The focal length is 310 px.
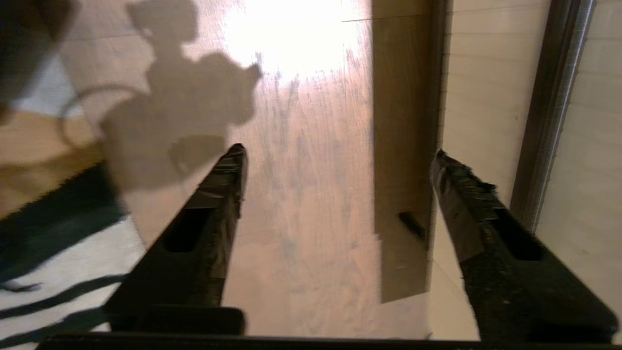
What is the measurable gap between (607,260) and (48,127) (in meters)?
0.583

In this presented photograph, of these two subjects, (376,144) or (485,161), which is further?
(376,144)

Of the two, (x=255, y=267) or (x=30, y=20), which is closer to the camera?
(x=30, y=20)

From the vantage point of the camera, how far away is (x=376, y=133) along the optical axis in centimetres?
50.1

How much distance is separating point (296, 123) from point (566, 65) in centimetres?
31.9

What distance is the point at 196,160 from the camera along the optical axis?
17.96 inches

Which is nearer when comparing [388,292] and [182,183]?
[182,183]

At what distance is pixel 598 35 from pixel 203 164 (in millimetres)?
436

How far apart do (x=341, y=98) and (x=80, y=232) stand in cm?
42.8

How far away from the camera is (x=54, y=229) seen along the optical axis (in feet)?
1.460

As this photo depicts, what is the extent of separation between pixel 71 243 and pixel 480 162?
0.558 meters

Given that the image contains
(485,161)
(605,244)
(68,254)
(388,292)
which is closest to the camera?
(605,244)

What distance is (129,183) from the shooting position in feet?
1.466

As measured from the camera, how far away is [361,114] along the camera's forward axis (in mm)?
482

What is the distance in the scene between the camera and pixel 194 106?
1.397ft

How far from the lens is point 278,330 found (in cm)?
64.5

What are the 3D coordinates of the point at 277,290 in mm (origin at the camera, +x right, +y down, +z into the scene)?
(-69, 213, 595)

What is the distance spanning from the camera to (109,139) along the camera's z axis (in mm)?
417

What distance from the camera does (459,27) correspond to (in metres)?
0.331

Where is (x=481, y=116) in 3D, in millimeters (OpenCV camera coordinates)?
(171, -63, 322)

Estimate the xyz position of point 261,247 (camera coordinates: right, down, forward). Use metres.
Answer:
(-0.090, 0.120, 0.544)

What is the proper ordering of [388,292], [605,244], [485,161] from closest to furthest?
[605,244] → [485,161] → [388,292]

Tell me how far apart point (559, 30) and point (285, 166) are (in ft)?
1.174
